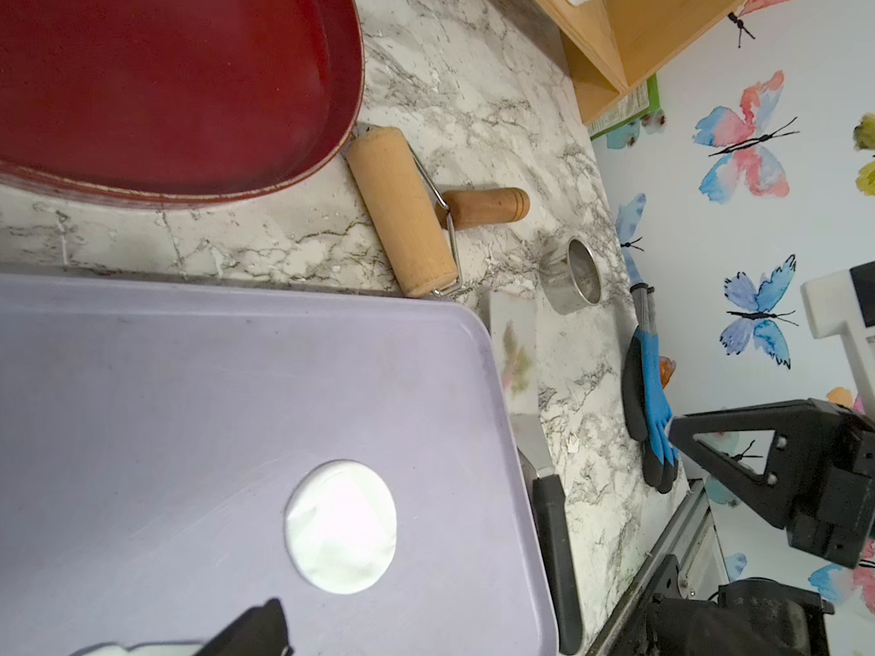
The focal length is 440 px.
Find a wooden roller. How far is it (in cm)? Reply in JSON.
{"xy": [378, 155], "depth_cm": 26.9}
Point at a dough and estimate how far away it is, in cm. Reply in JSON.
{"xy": [340, 511], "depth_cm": 23.1}
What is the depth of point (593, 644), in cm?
39.0
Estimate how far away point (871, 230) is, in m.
0.547
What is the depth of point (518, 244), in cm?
43.7
